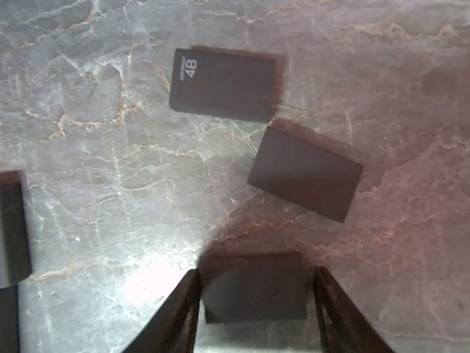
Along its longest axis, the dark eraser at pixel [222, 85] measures 4.4 centimeters.
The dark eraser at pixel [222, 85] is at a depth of 9.0 centimeters.
